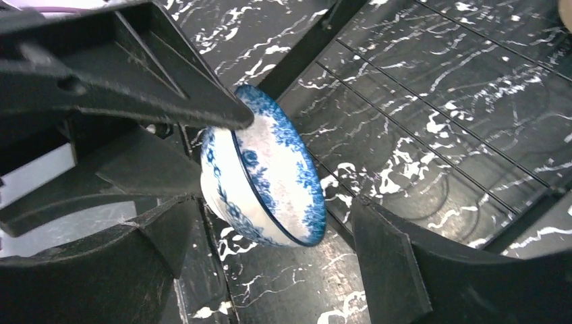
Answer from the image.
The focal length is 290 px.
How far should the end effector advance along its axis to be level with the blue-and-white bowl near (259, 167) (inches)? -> 2 in.
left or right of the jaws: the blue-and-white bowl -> Left.
